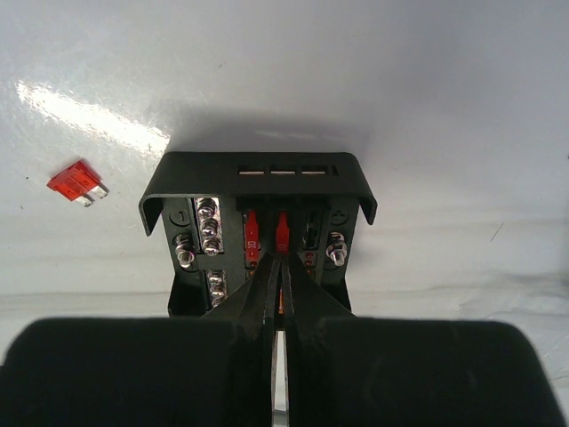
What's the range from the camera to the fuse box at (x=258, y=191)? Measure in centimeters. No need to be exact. about 13 cm
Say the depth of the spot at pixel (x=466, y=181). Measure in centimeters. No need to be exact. about 16 cm
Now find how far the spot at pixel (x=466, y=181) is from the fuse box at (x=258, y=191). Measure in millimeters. about 102 mm
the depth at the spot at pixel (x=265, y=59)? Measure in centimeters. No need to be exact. about 13 cm
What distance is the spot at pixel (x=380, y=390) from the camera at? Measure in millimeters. about 30 mm
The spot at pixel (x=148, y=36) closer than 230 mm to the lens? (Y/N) Y
